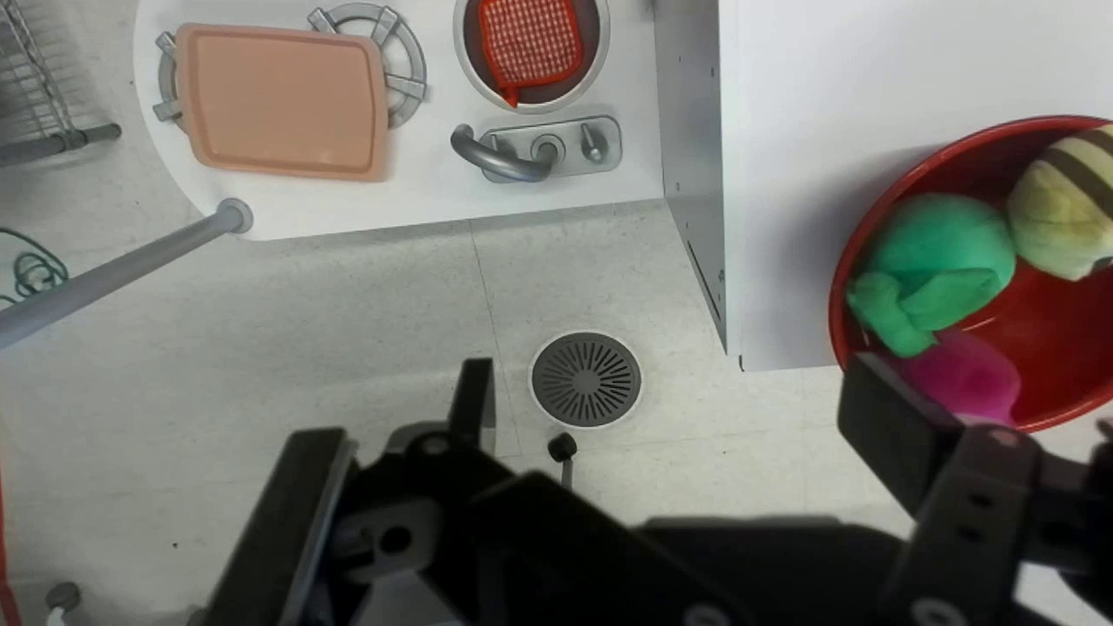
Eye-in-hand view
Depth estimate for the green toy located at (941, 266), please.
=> 28.6 centimetres
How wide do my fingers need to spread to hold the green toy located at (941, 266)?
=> 5.4 centimetres
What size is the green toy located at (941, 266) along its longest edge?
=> 7.7 centimetres
